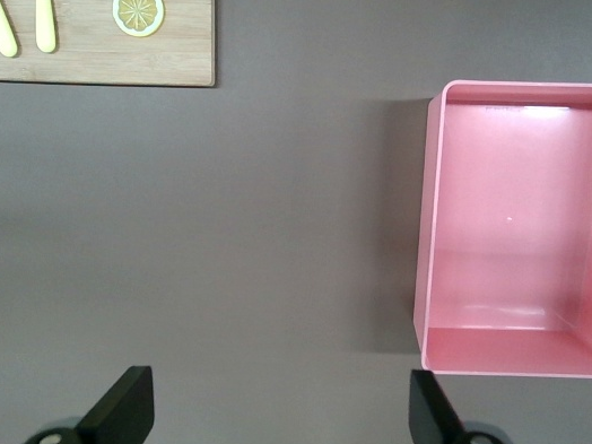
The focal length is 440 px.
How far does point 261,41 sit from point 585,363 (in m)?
0.538

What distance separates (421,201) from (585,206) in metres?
0.205

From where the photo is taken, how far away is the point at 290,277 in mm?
581

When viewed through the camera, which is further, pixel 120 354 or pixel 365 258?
pixel 120 354

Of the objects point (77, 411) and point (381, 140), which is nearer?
point (381, 140)

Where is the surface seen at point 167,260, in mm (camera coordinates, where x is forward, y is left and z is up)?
(588, 170, -51)

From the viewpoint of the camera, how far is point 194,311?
1.972 feet

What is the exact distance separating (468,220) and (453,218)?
0.019m

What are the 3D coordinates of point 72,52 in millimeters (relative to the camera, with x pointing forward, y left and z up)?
(532, 268, 204)

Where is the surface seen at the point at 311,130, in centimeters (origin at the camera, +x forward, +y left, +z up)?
(53.9, -1.9, 11.3)

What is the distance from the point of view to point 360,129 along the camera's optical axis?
21.02 inches

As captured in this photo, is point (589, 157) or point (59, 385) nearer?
point (589, 157)

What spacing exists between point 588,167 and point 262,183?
40.3 centimetres

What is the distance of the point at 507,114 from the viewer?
0.513 m

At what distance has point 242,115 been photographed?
54.1cm

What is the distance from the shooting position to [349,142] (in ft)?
1.767

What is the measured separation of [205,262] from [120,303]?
0.440ft

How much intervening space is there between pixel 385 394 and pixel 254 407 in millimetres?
186

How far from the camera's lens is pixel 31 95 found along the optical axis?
55.6cm

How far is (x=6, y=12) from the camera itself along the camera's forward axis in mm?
525

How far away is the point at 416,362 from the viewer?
594 millimetres
